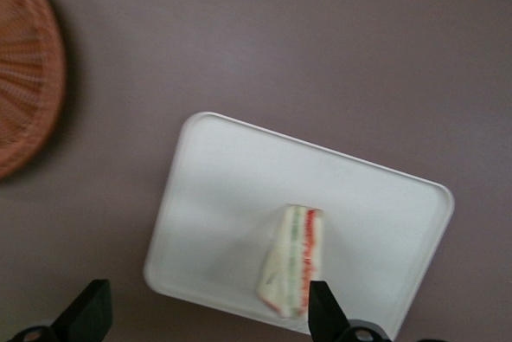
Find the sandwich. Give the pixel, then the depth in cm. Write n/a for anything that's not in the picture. 294,259, 41.0 cm
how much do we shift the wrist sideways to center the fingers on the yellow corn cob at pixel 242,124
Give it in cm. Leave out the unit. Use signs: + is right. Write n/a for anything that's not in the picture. n/a
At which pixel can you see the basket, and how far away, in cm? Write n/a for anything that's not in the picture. 2,68, 41.1 cm
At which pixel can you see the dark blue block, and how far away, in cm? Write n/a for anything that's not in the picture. n/a
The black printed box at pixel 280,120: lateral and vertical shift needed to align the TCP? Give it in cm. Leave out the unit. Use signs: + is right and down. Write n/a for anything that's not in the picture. n/a
